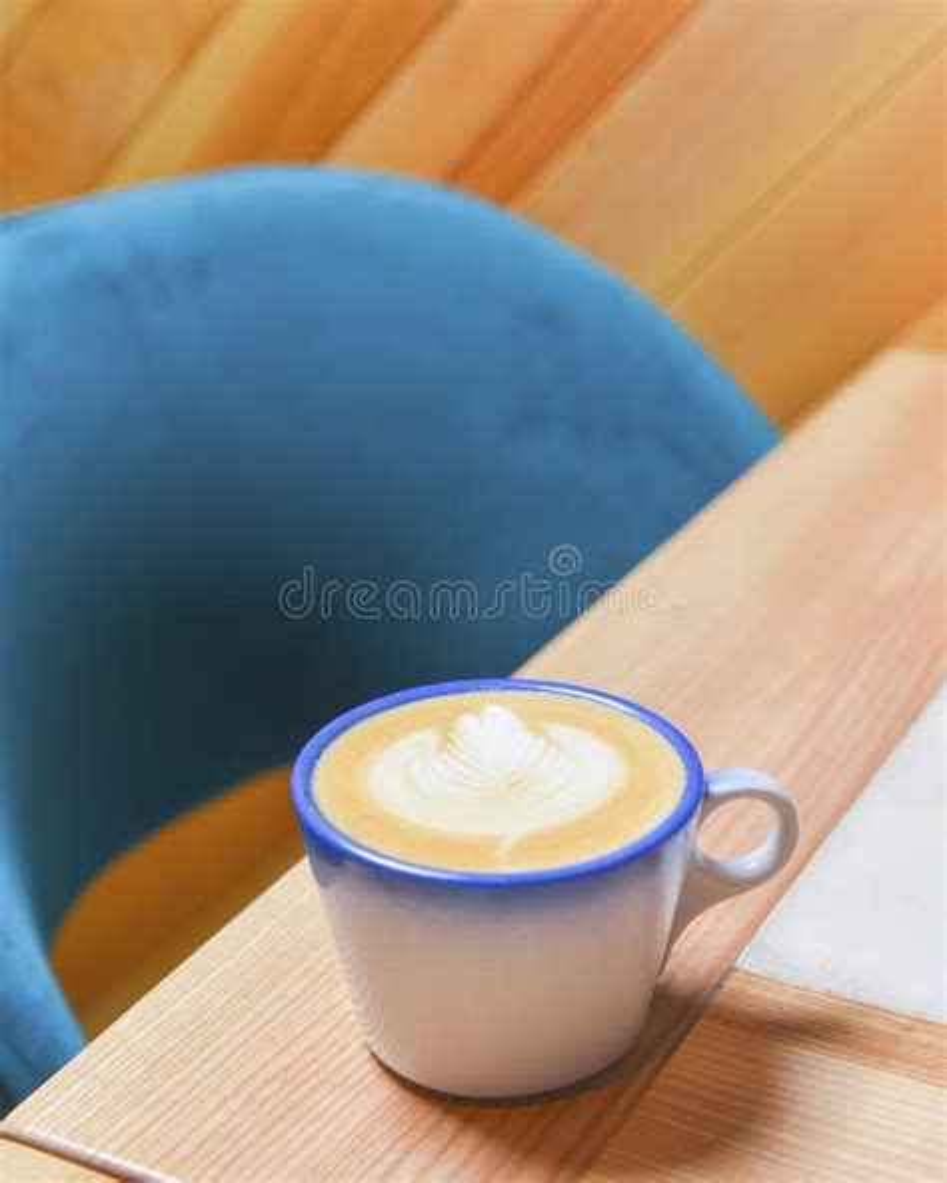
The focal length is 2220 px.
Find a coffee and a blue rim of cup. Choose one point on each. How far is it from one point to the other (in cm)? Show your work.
Coffee: at (500, 782), depth ≈ 52.1 cm
Blue rim of cup: at (488, 878), depth ≈ 48.3 cm
Difference in the image plane ≈ 1.8 cm
Depth difference = 52.1 − 48.3 = 3.8 cm
Distance = √(difference in the image plane² + depth difference²) = √(1.8² + 3.8²) = 4.2 cm
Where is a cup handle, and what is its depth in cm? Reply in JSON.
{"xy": [746, 866], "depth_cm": 54.0}
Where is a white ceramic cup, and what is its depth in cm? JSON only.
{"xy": [522, 930], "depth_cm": 48.8}
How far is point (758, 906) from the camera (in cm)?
58.1
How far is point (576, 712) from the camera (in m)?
0.555
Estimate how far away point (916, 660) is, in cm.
71.2
